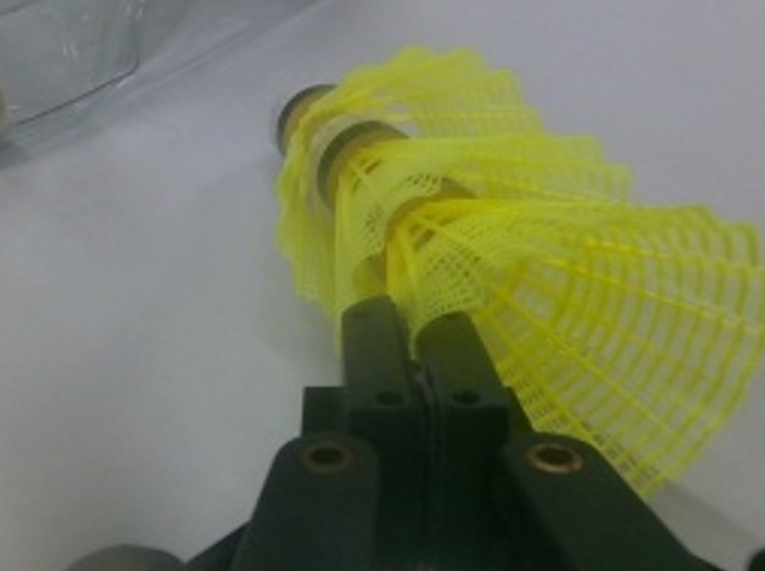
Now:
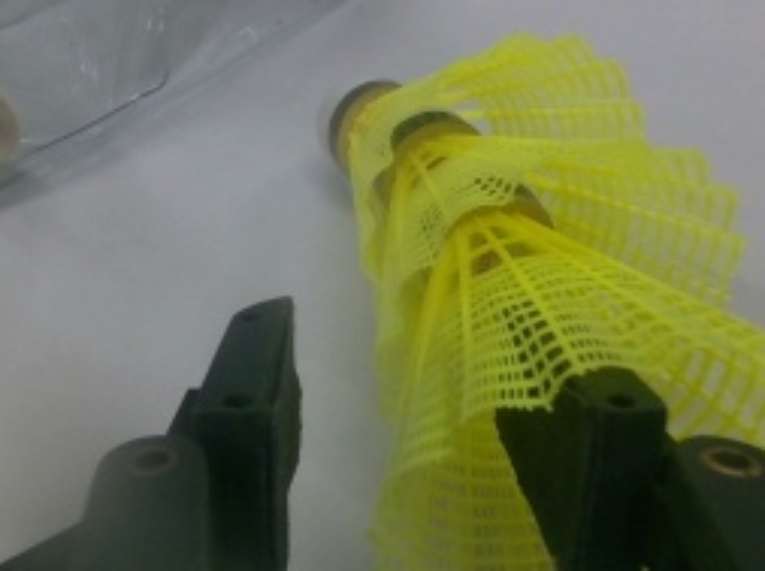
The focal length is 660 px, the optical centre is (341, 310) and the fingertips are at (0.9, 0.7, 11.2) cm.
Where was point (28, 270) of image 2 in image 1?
[4, 228]
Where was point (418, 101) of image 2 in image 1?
[352, 105]
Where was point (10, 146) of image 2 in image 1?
out of view
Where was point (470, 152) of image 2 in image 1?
[401, 154]
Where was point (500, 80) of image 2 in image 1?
[417, 87]
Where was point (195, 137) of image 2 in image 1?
[160, 119]
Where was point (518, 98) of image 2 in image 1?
[436, 103]
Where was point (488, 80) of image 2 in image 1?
[407, 86]
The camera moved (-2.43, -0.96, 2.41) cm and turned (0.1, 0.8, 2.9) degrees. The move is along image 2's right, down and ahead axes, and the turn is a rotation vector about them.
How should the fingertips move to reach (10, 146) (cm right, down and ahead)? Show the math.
In image 1: out of view, so can't triangulate
Depth ≈ 19.7 cm
Right of the camera = (x − centre x) × depth / focal length = (10 − 341) × 19.7 / 660 = -9.9 cm
Down from the camera = (y − centre y) × depth / focal length = (146 − 310) × 19.7 / 660 = -4.9 cm
From the fingertips = (right, down, depth) − fingertips = (-9.9, -4.9, 19.7) − (0.9, 0.7, 11.2) = (-10.8, -5.6, 8.5) cm
Between the fingers? no
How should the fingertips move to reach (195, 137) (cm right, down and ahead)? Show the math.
In image 1: (160, 119)
Lens distortion: small
With the camera's turn undone = (160, 119) rotated by (-0.1, -0.8, -2.9) degrees = (141, 129)
Disparity in x = 141 − 195 = -54 px
Pixels from centre = 141 − 341 = -200 px
Depth = (focal length × move right − pixels from centre × move ahead) / disparity = (660 × (-2.43) − (-200) × 2.41) / (-54) = (-1603.8 − (-482)) / (-54) = -1121.8 / (-54) = 20.8 cm
Right of the camera = (x − centre x) × depth / focal length = (195 − 341) × 20.8 / 660 = -4.6 cm
Down from the camera = (y − centre y) × depth / focal length = (137 − 310) × 20.8 / 660 = -5.5 cm
From the fingertips = (right, down, depth) − fingertips = (-4.6, -5.5, 20.8) − (0.9, 0.7, 11.2) = (-5.5, -6.2, 9.6) cm
Between the fingers? no
